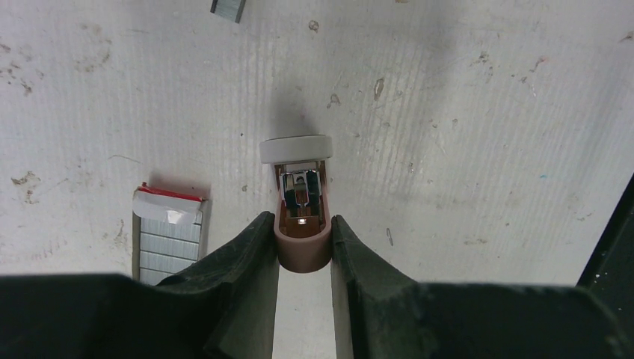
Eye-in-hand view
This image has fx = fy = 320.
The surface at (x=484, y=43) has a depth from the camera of 16.1 cm.
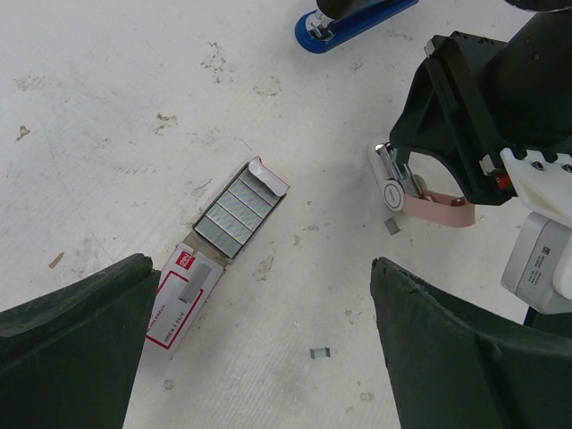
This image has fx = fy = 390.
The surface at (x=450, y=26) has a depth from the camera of 40.9 cm.
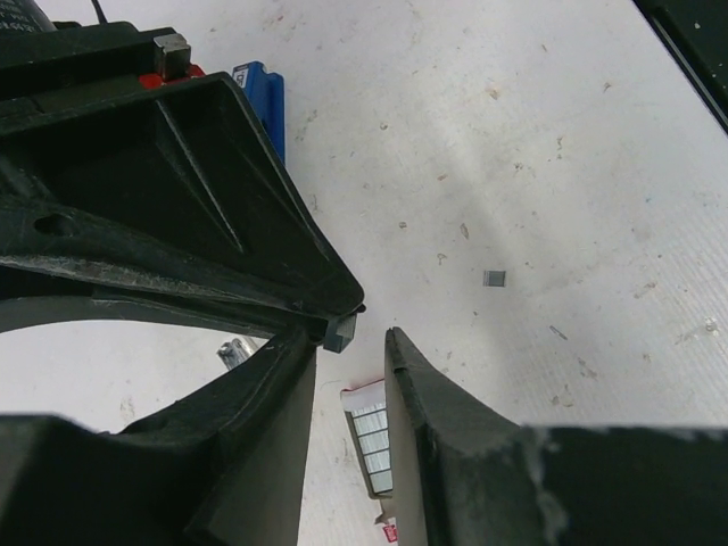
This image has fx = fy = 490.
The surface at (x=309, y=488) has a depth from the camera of 35.6 cm.
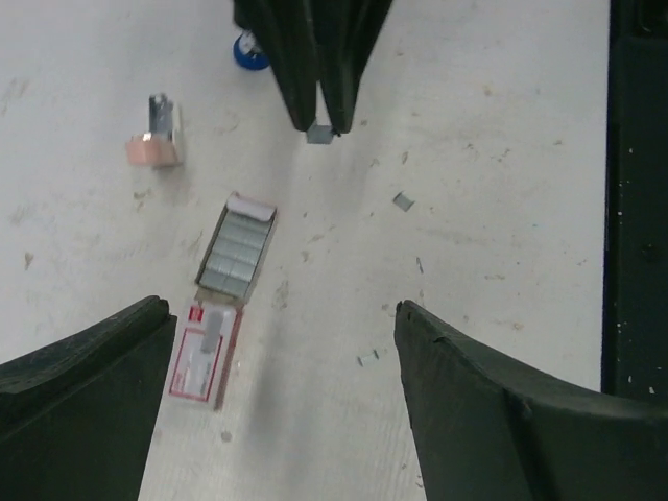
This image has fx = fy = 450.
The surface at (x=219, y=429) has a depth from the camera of 29.3 cm.
